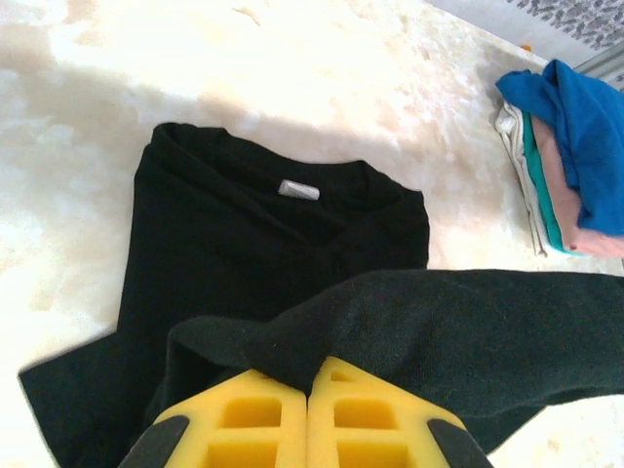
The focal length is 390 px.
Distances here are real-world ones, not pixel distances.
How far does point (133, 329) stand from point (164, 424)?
187 mm

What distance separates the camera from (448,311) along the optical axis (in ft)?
0.441

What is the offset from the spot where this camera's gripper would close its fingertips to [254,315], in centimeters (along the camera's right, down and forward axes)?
(-3.6, 2.0, 17.1)

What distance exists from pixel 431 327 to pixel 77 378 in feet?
0.632

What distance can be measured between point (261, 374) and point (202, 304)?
181 mm

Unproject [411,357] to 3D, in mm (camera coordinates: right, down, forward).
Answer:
(35, 40, 126)

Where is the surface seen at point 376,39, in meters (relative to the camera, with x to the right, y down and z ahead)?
(0.077, -0.214, 0.412)

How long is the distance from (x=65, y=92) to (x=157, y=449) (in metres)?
0.263

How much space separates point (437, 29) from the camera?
47.4 cm

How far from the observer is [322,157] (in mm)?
336

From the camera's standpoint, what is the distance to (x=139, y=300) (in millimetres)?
234

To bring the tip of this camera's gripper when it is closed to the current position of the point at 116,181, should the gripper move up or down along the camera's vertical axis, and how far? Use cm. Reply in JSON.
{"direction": "up", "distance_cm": 7.0}

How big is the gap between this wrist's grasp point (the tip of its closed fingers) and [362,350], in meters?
0.027

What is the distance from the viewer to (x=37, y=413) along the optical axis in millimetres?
198

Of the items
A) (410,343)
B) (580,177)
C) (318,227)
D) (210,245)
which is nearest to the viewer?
(410,343)

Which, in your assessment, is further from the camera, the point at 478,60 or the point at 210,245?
the point at 478,60

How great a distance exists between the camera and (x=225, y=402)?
0.227 feet

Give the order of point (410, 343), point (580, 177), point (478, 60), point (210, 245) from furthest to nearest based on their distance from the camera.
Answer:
1. point (478, 60)
2. point (580, 177)
3. point (210, 245)
4. point (410, 343)

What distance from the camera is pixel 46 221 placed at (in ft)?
0.731

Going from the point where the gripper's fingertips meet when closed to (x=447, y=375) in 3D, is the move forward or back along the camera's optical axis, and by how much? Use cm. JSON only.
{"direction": "forward", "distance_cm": 3.8}

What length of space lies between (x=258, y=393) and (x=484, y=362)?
0.100 metres

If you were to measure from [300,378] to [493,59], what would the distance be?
1.928 feet

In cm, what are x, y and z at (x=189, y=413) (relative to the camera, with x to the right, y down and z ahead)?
(-2.0, 3.0, 6.4)

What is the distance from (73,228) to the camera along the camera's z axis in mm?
229

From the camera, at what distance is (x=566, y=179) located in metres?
0.431

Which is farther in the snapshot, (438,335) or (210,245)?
(210,245)

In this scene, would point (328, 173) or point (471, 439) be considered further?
point (328, 173)
